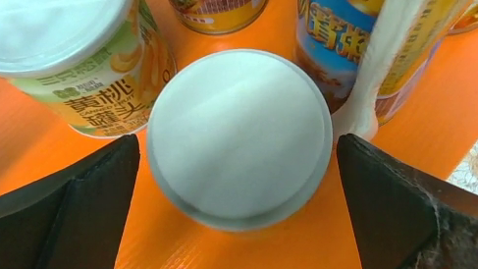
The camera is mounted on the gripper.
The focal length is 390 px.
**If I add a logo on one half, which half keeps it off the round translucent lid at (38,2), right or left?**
right

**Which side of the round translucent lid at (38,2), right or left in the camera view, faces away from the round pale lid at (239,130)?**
left

